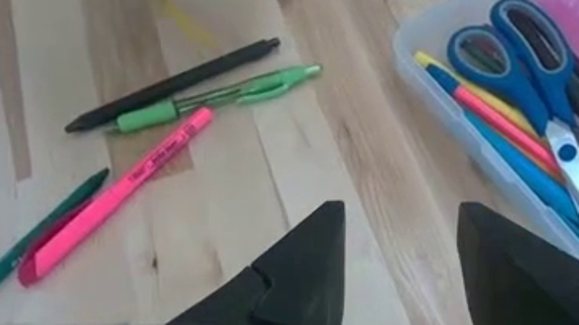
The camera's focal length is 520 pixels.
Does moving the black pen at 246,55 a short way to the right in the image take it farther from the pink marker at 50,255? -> Yes.
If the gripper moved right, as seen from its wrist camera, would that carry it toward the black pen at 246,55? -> No.
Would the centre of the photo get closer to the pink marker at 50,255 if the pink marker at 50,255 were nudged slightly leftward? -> No.
